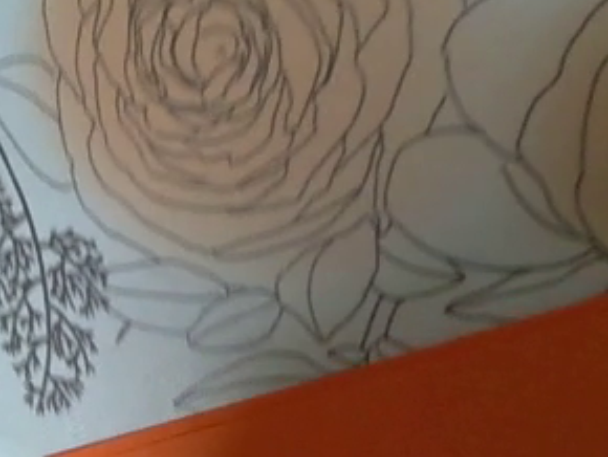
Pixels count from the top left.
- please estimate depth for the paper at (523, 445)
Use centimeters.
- Somewhere near 7.4 centimeters.
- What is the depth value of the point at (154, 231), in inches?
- Roughly 3.2 inches.
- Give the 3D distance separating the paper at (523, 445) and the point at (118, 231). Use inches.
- Just about 1.7 inches.
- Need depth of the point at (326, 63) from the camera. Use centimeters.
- Depth: 7.3 centimeters.
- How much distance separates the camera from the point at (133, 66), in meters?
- I'd say 0.079 meters.
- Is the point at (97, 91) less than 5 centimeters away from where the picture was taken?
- no
